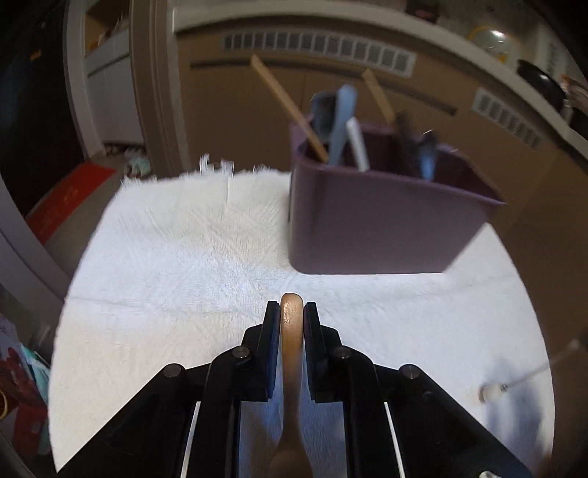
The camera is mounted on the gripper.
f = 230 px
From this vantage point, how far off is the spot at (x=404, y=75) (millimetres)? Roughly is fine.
About 413 millimetres.
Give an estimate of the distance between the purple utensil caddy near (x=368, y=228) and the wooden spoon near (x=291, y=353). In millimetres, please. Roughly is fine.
About 99 millimetres.
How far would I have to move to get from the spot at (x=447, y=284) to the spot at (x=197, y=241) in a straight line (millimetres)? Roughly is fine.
About 260 millimetres.
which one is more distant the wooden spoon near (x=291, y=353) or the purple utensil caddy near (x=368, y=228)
The purple utensil caddy.
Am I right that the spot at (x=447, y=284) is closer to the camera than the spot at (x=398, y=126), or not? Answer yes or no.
No.
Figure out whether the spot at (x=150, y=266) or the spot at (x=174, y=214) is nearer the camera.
The spot at (x=150, y=266).
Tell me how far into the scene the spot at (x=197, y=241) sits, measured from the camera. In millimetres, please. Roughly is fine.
About 205 millimetres.
